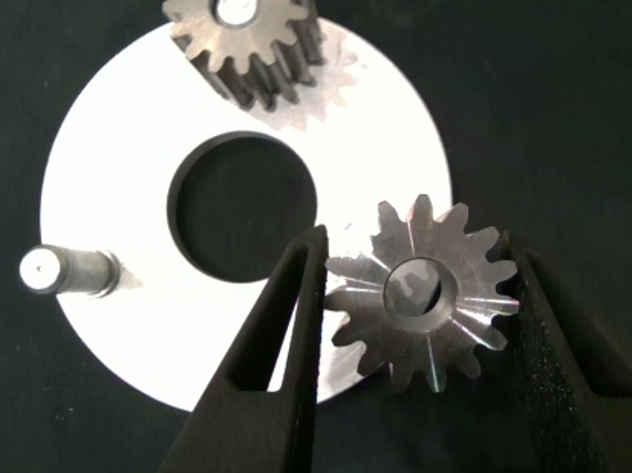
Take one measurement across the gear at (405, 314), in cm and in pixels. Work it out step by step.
Physical size ~ 4.1 cm
Edges: (358, 366), (485, 228)
Size in pixels = sqrt((485 - 358)**2 + (366 - 228)**2) = 188 px
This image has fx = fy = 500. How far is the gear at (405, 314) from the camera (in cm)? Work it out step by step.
Distance from the camera = focal length * physical size / size in pixels = 500 * 4.1 / 188 = 10.9 cm
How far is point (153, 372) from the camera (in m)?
0.164
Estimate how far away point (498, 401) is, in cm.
16.7
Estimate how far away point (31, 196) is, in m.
0.175
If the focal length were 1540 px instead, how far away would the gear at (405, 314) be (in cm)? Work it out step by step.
Distance from the camera = focal length * physical size / size in pixels = 1540 * 4.1 / 188 = 33.6 cm
